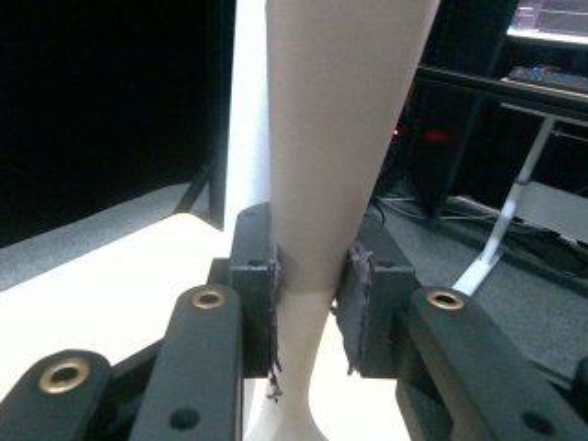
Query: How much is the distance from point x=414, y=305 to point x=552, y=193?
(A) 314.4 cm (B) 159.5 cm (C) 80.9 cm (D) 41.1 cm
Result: B
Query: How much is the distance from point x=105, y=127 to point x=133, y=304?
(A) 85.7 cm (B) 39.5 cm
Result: A
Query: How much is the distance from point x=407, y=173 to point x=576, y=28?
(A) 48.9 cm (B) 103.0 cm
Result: B
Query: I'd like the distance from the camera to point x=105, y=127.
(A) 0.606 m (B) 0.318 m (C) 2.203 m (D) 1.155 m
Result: D
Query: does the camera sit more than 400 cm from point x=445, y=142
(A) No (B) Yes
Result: A
